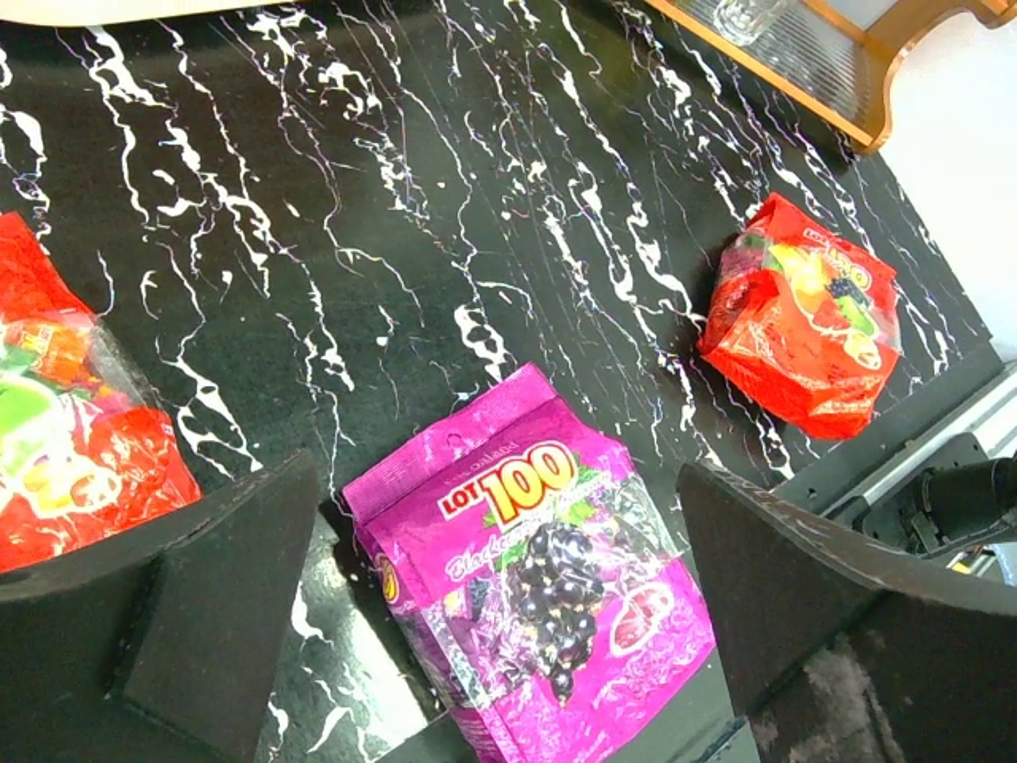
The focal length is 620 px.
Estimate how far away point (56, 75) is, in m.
0.335
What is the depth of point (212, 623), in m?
0.084
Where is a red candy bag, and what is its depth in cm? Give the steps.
Location: (803, 329)
Opposite edges: (720, 269), (888, 376)
Size in the image = sqrt((888 - 720)^2 + (376 - 269)^2) = 199 px
Physical size ≈ 13.9 cm
Depth = focal length * physical size / size in the image = 620 * 13.9 / 199 = 43.3 cm
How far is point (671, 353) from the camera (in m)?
0.454
